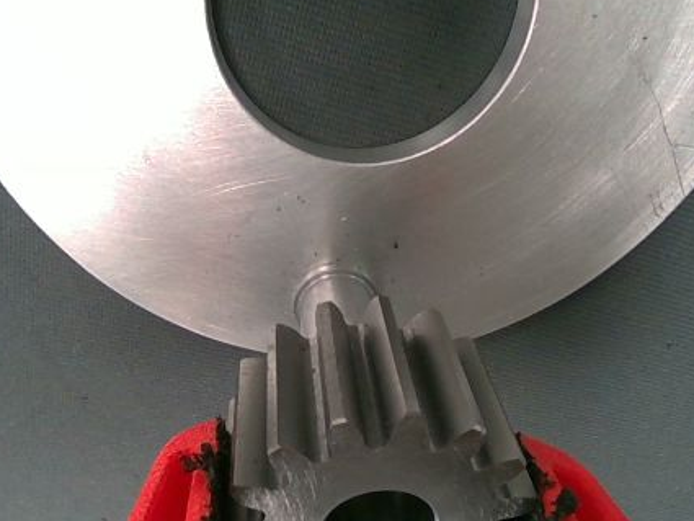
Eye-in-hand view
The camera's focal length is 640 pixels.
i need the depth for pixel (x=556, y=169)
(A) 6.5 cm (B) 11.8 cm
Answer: (B) 11.8 cm
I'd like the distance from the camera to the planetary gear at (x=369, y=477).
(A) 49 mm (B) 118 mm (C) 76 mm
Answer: (C) 76 mm
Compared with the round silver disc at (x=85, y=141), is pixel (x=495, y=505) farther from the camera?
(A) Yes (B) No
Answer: (B) No
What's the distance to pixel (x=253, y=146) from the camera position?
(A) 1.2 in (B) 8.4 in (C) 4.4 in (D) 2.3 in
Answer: (C) 4.4 in
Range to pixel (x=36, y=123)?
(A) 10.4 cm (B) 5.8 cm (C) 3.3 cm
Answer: (A) 10.4 cm
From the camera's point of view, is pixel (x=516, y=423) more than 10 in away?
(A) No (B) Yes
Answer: (A) No
